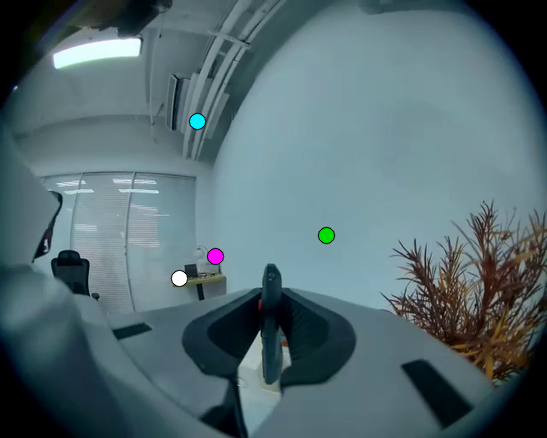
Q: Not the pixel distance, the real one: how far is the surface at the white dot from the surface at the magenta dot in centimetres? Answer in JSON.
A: {"result_cm": 61.2}
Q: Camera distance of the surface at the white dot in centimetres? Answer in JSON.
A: {"result_cm": 135.8}
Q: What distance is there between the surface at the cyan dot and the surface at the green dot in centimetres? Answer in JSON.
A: {"result_cm": 225.1}
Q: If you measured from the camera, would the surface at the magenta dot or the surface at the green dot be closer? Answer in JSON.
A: {"result": "surface at the green dot"}
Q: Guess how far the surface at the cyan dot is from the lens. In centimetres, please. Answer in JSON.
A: {"result_cm": 144.2}
